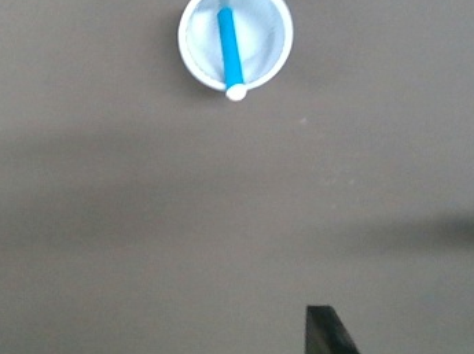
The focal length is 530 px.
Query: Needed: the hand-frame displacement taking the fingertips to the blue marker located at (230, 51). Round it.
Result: right by 6 cm, then up by 10 cm, then forward by 29 cm
